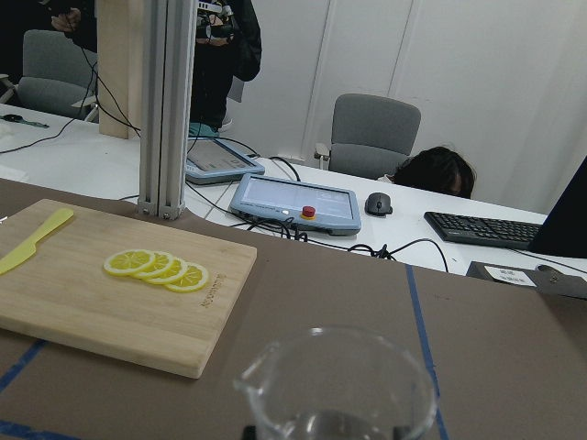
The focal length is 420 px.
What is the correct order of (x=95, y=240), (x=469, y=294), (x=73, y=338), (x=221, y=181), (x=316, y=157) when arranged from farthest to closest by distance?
1. (x=316, y=157)
2. (x=221, y=181)
3. (x=469, y=294)
4. (x=95, y=240)
5. (x=73, y=338)

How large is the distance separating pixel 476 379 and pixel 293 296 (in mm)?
232

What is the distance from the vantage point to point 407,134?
2.122m

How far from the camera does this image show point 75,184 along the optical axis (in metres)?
0.958

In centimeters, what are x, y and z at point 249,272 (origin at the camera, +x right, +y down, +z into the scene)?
(-6.1, 7.4, 57.9)

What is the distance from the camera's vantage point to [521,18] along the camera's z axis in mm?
2191

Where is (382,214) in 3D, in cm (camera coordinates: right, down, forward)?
(22.8, -1.2, 109.4)

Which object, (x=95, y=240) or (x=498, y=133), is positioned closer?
(x=95, y=240)

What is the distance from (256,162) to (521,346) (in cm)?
83.0

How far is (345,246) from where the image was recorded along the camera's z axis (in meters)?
0.909

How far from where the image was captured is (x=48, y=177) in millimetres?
966

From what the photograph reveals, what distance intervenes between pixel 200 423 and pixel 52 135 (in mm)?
1126

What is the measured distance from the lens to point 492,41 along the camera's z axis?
2.247m

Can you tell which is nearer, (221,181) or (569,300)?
(569,300)

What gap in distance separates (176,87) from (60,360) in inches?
14.23

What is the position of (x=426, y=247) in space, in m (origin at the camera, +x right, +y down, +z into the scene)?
(0.302, 0.066, 0.976)

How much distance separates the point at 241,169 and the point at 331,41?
1.488 m

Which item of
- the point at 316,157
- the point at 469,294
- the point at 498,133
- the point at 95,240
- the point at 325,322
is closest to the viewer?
the point at 325,322

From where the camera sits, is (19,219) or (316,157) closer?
(19,219)

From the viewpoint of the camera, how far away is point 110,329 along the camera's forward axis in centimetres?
42.0

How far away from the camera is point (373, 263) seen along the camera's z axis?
0.662m

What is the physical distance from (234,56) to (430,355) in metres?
1.361

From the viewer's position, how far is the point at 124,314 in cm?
44.1
